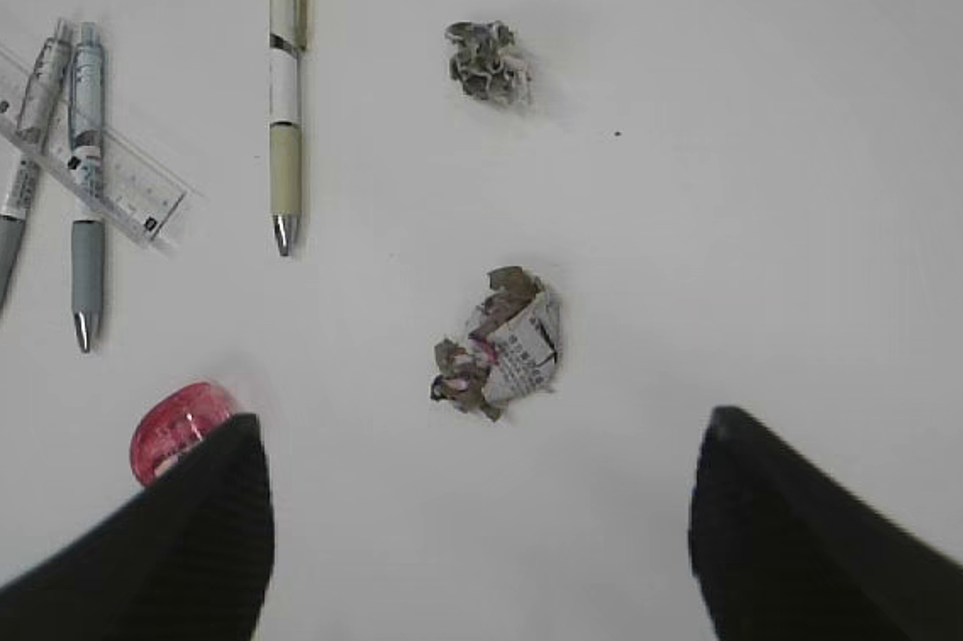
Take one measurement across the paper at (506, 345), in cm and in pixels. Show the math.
Real span: about 5.3 cm
Opposite edges: (459, 410), (548, 290)
Apparent span = sqrt((548 - 459)^2 + (410 - 290)^2) = 149 px
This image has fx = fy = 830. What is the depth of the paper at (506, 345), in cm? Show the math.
Depth = focal length * real span / apparent span = 830 * 5.3 / 149 = 29.5 cm
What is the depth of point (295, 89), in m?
0.348
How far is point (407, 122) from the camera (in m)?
0.339
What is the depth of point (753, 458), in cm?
10.0
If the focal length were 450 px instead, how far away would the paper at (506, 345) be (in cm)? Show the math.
Depth = focal length * real span / apparent span = 450 * 5.3 / 149 = 16.0 cm
